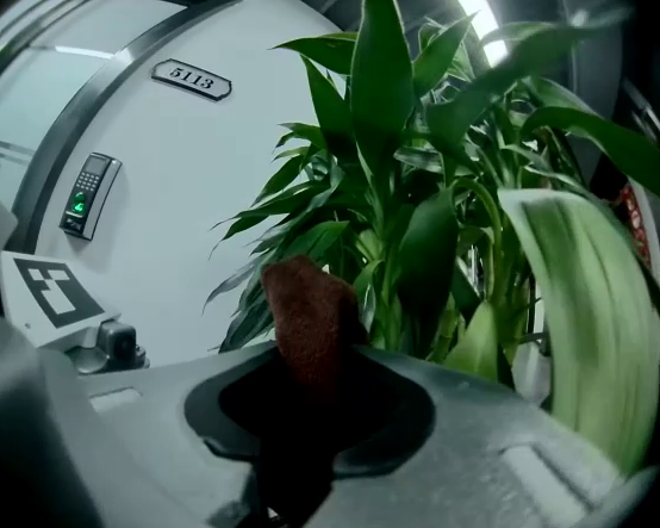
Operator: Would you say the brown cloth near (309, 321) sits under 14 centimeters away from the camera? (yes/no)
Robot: yes
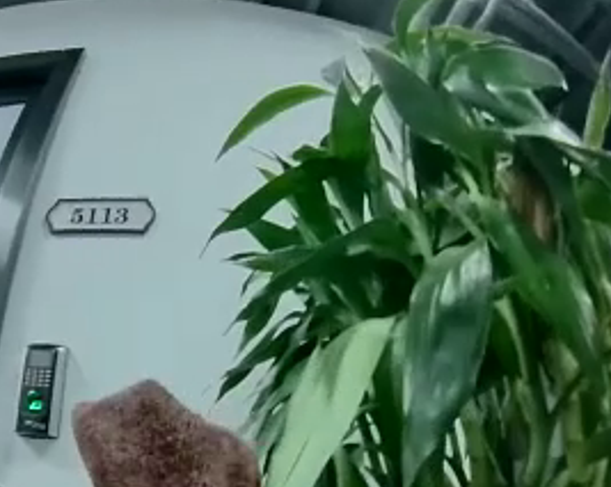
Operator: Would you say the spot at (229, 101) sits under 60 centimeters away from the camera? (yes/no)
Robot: no
